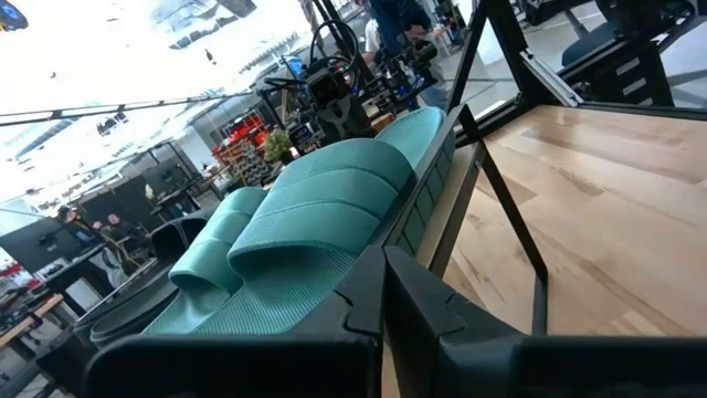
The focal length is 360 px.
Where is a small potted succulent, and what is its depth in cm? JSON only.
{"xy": [278, 144], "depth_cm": 206.1}
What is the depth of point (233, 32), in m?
4.537
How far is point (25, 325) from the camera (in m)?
3.070
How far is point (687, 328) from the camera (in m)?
0.225
